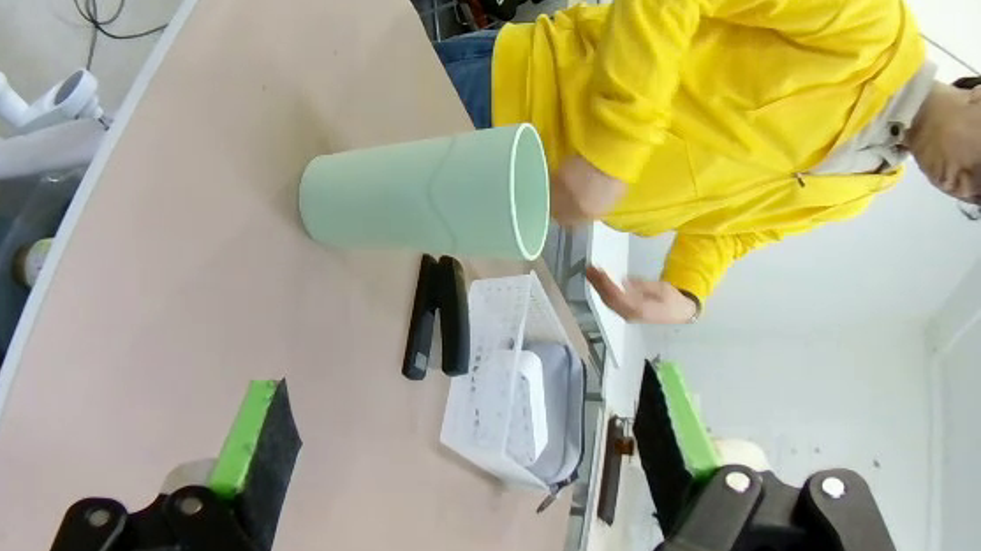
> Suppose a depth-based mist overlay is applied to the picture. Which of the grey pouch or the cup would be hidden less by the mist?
The cup
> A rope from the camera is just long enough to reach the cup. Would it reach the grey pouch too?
No
